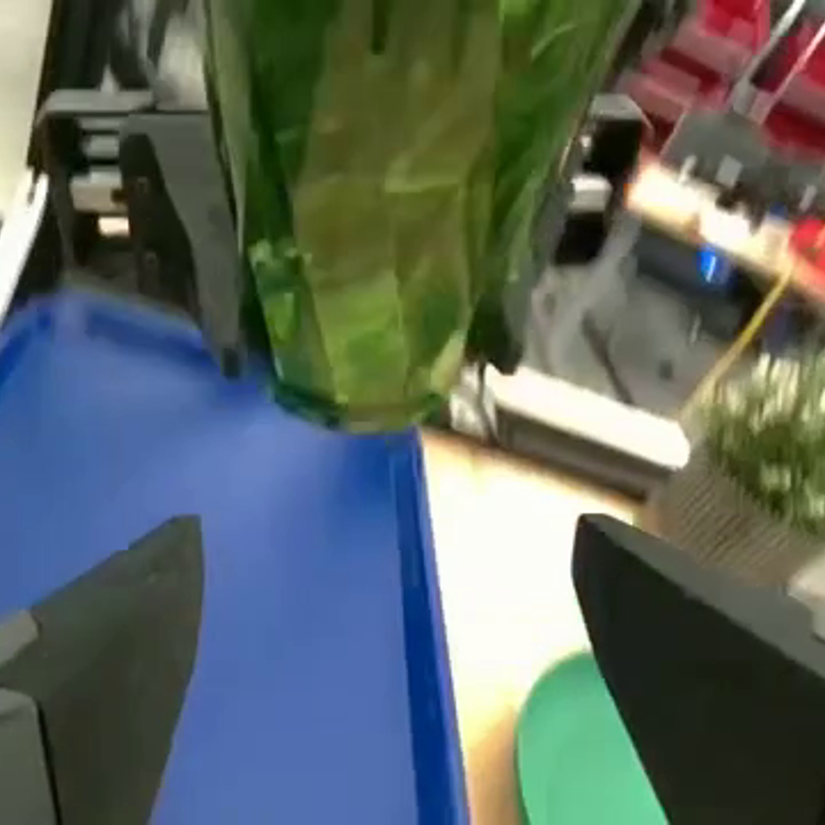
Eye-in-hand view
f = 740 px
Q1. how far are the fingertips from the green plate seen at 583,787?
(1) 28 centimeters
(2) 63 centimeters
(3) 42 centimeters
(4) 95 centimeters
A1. (3) 42 centimeters

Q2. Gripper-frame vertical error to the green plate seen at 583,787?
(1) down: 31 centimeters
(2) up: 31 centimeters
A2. (1) down: 31 centimeters

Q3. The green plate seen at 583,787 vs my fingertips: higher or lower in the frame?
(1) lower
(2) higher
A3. (1) lower

